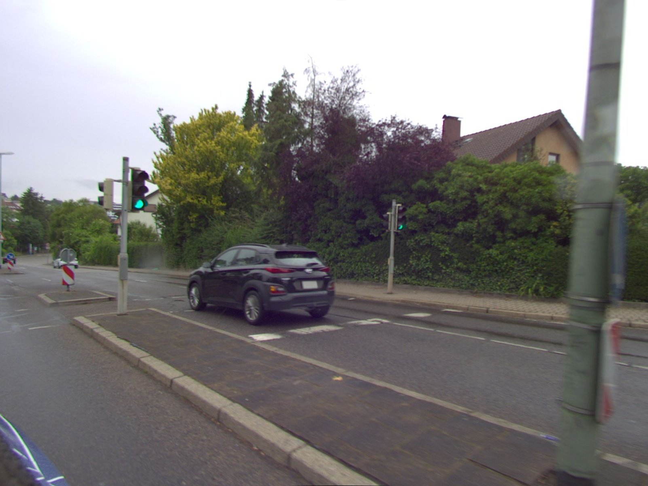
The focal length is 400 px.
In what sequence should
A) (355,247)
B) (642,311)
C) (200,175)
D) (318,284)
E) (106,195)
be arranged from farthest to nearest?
(200,175)
(355,247)
(642,311)
(106,195)
(318,284)

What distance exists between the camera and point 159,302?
437 inches

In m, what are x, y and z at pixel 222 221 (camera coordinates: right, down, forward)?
(-6.81, -1.42, 27.70)

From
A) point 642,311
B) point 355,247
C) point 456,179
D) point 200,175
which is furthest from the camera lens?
point 200,175

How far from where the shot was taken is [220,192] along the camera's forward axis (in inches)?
1136

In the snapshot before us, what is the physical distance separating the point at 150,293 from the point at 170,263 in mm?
18320

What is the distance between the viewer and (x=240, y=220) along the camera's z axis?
2786 centimetres

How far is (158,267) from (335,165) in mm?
21422

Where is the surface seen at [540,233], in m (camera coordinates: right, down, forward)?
(6.31, -0.28, 11.45)

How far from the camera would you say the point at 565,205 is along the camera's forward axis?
1088 centimetres

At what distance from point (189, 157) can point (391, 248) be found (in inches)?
662

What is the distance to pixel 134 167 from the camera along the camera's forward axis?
825 centimetres

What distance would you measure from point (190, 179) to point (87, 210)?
42.6 metres

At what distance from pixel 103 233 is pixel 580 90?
6740 centimetres

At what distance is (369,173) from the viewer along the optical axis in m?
15.5

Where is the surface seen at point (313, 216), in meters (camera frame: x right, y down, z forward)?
(-0.47, -1.18, 18.57)

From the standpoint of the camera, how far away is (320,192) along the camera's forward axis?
18675 millimetres

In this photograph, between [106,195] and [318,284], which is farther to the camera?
[106,195]

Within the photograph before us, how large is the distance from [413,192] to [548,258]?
219 inches

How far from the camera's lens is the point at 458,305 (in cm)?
1062

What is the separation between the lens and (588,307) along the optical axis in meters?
9.84

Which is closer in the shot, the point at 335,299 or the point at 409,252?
the point at 335,299
